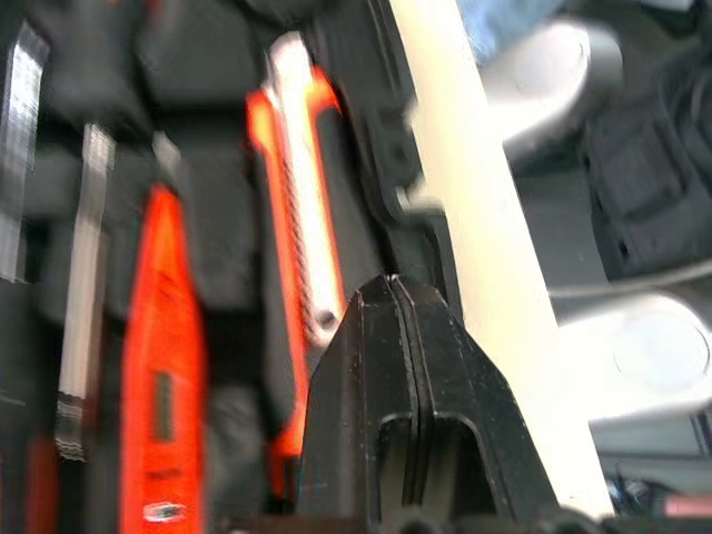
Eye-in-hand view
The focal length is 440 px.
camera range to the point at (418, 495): 2.5 inches
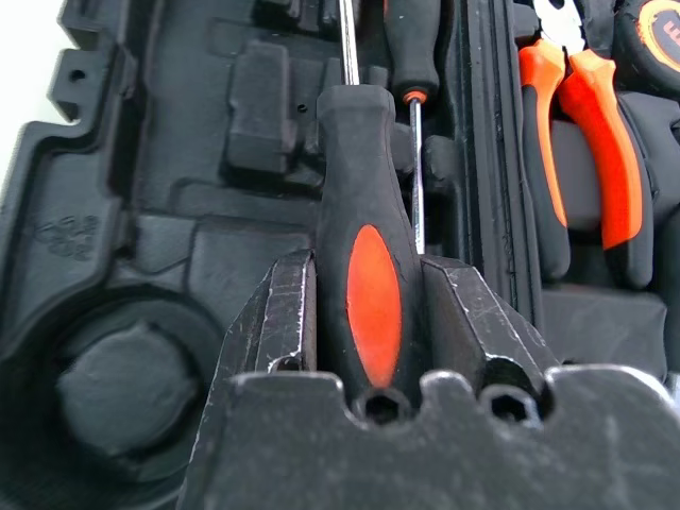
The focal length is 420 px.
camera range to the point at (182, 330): 4.8 inches
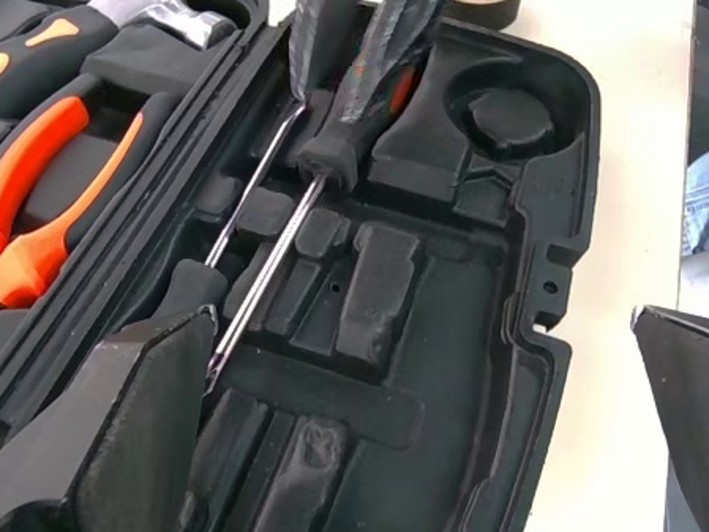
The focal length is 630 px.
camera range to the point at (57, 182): 9.2 inches
